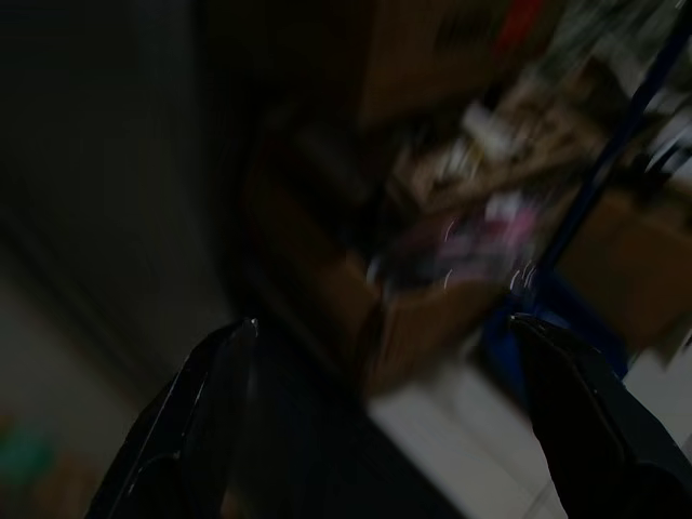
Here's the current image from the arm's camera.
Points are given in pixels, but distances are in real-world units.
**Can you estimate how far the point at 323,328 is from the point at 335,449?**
238 mm

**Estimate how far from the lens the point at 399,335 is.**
754 mm

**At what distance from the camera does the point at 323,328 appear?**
872 mm

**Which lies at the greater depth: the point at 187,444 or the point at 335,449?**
the point at 335,449

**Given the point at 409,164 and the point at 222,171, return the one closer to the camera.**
the point at 409,164

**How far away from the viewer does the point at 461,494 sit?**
828 mm

